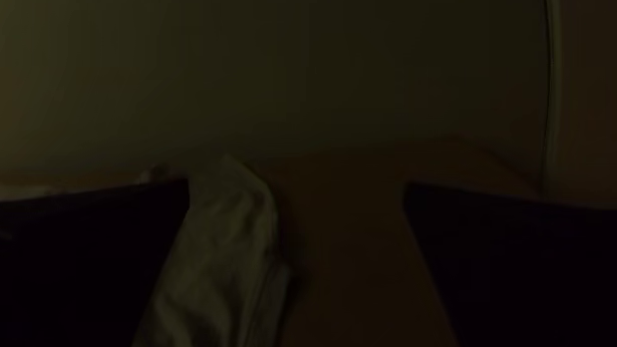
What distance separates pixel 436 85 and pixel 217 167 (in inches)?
15.92

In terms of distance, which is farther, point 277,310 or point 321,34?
point 321,34

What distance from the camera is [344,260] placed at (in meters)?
0.31

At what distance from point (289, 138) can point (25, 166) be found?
63.3 centimetres

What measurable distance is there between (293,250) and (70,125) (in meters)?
0.55

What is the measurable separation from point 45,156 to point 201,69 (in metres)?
0.43

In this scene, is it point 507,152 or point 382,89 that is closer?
point 382,89

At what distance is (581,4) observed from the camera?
466 millimetres

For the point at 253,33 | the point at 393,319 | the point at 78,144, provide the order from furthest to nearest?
the point at 78,144 > the point at 253,33 > the point at 393,319

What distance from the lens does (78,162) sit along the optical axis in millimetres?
603

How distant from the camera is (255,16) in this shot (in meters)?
0.51

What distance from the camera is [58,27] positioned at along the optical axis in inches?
19.25

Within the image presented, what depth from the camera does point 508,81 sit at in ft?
1.88

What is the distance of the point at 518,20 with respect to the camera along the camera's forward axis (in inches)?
20.61

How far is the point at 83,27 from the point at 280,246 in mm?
535

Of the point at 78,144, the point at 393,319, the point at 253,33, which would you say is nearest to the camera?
the point at 393,319

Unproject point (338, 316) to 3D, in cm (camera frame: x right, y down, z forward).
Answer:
(2.3, 11.2, 25.0)

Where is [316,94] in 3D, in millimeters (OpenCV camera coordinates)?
(14, -132, 564)

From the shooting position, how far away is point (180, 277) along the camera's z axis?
0.989ft

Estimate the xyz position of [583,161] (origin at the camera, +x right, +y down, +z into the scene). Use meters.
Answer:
(0.609, 0.011, 0.582)

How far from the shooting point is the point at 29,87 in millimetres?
533

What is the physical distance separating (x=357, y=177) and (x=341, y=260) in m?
0.18

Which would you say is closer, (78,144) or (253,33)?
(253,33)
